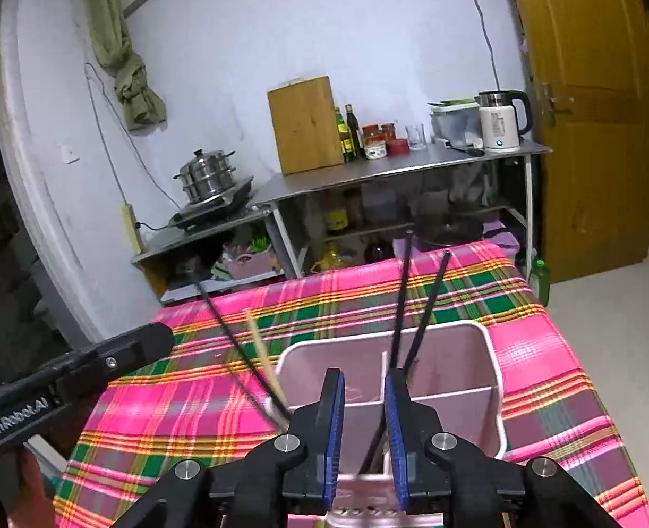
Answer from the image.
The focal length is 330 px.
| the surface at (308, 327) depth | 0.5 meters |
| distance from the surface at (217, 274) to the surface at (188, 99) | 1.0 meters |
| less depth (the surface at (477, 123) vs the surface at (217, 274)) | The surface at (477, 123) |
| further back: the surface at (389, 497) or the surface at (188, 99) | The surface at (188, 99) |
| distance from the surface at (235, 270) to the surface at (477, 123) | 1.2 meters |
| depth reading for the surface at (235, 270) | 1.4 meters |
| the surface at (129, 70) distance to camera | 1.3 meters |
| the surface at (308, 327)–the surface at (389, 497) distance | 0.3 meters |
